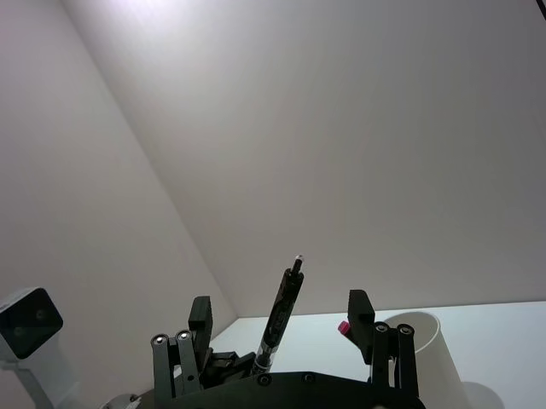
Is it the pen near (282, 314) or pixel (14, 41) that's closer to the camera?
the pen near (282, 314)

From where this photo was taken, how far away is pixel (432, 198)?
approx. 20.2 inches

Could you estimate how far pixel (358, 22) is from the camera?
approx. 18.5 inches

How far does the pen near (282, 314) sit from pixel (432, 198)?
approx. 15.8 inches

